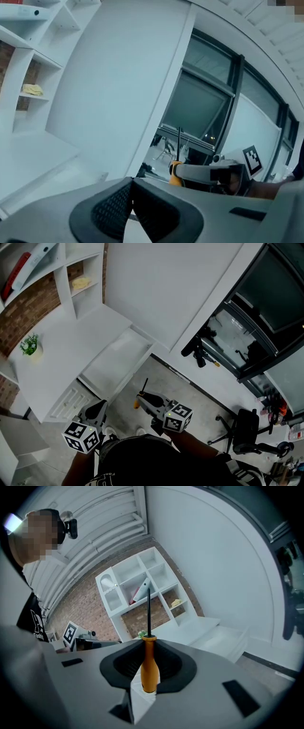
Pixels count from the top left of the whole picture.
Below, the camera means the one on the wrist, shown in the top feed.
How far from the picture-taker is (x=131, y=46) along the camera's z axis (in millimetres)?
949

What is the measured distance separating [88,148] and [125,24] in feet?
4.410

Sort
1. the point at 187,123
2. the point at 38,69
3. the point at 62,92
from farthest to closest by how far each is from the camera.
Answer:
the point at 187,123 → the point at 62,92 → the point at 38,69

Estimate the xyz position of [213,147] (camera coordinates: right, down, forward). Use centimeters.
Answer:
(83.7, 34.3, 142.4)

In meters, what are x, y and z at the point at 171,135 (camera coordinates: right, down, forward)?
(0.228, 0.160, 1.321)

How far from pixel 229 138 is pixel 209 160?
392 mm

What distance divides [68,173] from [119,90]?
2.557 feet

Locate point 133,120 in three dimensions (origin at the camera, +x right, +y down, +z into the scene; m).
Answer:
(-0.164, -0.010, 0.987)

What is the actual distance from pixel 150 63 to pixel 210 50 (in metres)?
1.244

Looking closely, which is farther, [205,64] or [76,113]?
[205,64]

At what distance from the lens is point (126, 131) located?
981mm

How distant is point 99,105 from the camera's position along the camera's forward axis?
0.927 meters

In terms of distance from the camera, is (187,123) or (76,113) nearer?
(76,113)

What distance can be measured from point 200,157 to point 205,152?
208mm

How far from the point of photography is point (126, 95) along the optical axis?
964mm

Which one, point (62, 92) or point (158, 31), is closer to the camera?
point (62, 92)

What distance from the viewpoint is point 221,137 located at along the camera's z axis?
1.420 metres

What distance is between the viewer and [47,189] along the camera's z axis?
33.4 cm

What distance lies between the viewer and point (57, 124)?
87.1 cm

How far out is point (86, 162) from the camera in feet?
2.095

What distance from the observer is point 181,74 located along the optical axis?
4.500ft

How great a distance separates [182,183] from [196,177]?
27 mm

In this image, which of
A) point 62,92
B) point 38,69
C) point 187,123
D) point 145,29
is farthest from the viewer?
point 187,123
